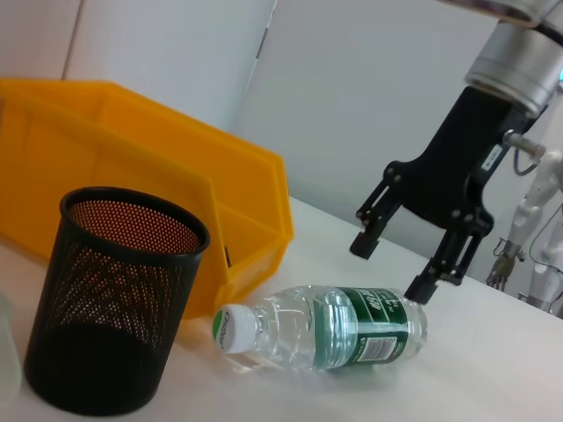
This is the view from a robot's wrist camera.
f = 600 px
Could you check if the spot at column 522, row 294 is closer to the camera than 3700 millimeters? Return a boolean. true
I want to know how far the spot at column 321, row 252 is from the camera. (Unit: mm) 683 millimeters
Check if the spot at column 390, row 84 is closer to camera than the spot at column 450, row 134. Return a boolean. false
How far off is the spot at column 90, row 294 from whoever took this picture, in mm? 310 millimeters
Straight-line distance, the spot at column 321, row 252 to the spot at column 90, row 294, in mm? 399 millimeters
What distance separates the spot at column 522, row 294 from the spot at column 390, row 84, in mm? 1240 millimeters
Could you work out the distance between the spot at column 159, row 378 and the spot at column 450, row 134, in mm? 233 millimeters
